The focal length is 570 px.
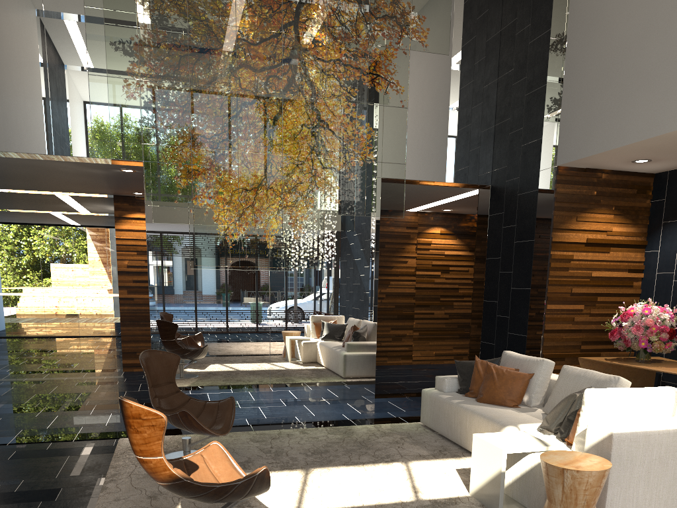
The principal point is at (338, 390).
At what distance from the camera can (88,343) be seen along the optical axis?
13.4m

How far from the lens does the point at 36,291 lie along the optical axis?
14.4m

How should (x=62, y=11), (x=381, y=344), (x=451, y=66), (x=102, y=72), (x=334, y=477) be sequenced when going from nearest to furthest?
(x=334, y=477) < (x=102, y=72) < (x=62, y=11) < (x=451, y=66) < (x=381, y=344)

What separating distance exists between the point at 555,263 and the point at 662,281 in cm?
127

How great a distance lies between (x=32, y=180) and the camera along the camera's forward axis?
769cm

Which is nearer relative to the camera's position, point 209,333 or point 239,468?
point 239,468

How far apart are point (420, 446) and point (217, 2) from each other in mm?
4633

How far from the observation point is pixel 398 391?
321 inches

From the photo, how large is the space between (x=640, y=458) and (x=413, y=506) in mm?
1454

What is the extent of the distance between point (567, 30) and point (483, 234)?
245cm

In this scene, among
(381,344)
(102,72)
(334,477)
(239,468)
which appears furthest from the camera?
(381,344)

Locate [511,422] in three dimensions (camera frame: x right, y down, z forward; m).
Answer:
(1.40, 0.25, 4.63)

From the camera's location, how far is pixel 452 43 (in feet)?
23.0

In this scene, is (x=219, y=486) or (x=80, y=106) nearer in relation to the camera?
(x=219, y=486)

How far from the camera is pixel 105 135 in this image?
5.37 meters

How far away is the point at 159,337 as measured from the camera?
22.0 ft

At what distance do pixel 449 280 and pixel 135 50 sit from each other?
679 centimetres

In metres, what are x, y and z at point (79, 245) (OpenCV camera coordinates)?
(-6.58, -3.71, 14.49)

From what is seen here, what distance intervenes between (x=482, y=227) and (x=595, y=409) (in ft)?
15.5

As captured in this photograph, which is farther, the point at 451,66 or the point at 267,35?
the point at 451,66

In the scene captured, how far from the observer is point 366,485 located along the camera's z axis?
433cm

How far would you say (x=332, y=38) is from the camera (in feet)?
18.9

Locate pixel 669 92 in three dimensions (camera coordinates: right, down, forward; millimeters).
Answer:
(2770, -2494, 4772)
